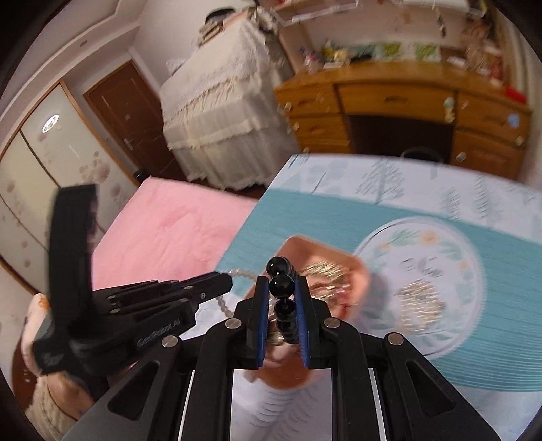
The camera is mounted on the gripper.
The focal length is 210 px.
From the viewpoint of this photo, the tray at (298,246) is 30.9cm away.
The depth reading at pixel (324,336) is 7.4cm.
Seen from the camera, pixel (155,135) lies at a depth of 241.9cm.
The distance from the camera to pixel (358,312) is 24.2cm.
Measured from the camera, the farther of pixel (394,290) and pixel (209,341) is pixel (394,290).
